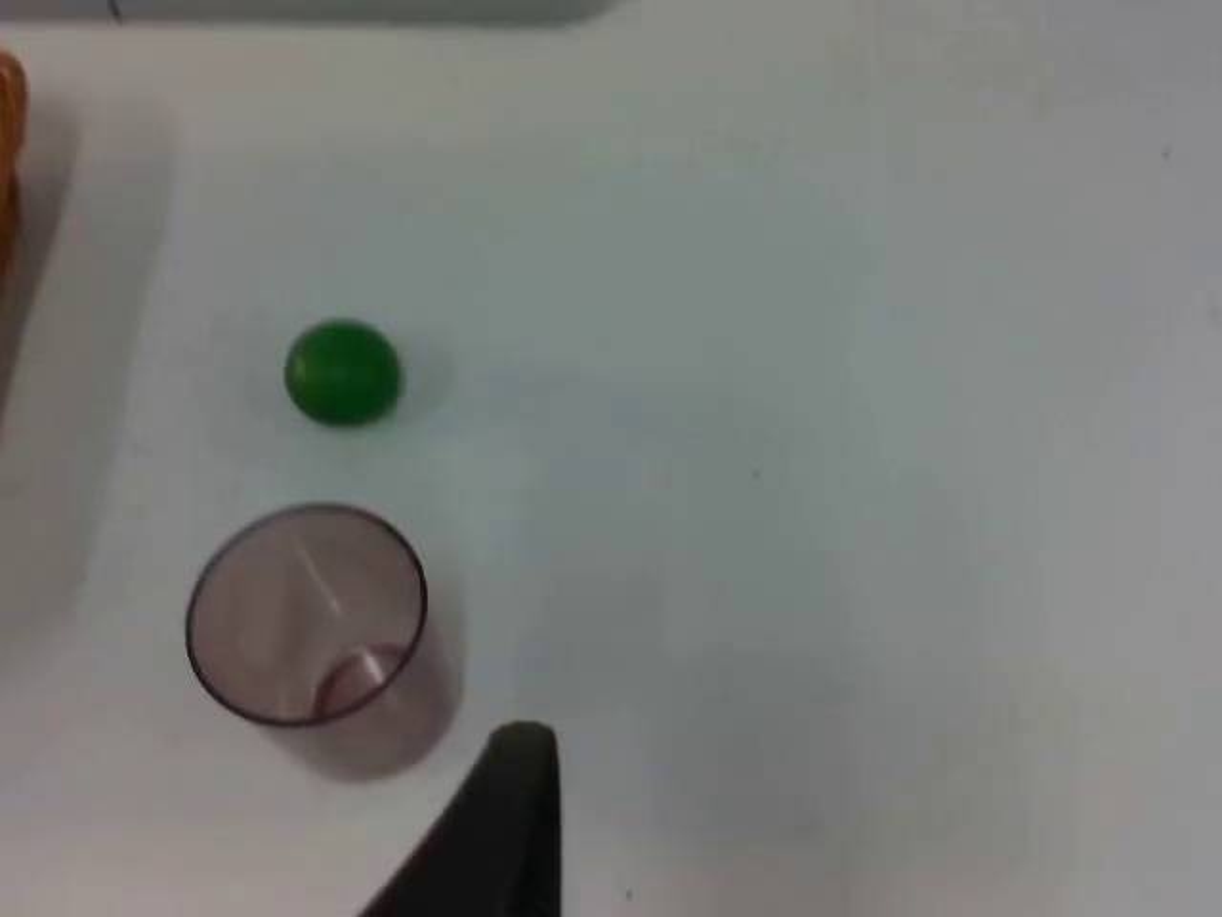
To bring the cup to the middle of the view, should the viewport pan right or left? Answer: Left
Scanning this photo from bottom to top, which of the cup or the ball do you reach last? Answer: The ball
